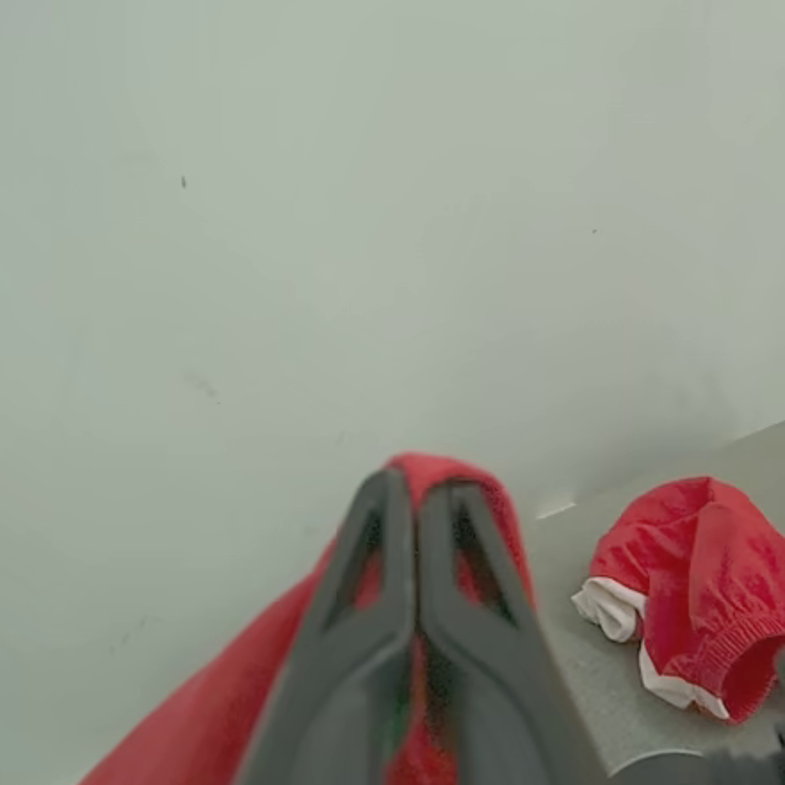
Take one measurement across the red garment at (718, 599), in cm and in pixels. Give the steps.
Real size ≈ 11.2 cm
Edge pixels: (662, 674), (773, 529)
Size in pixels = √((773 - 662)² + (674 - 529)²) = 183 px
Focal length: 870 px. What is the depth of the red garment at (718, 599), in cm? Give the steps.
Depth = focal length · real size / size in pixels = 870 · 11.2 / 183 = 53.2 cm
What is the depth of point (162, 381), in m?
0.697
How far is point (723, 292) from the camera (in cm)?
129.5
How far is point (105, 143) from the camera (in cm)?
60.5
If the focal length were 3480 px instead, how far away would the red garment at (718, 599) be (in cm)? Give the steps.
Depth = focal length · real size / size in pixels = 3480 · 11.2 / 183 = 213.0 cm
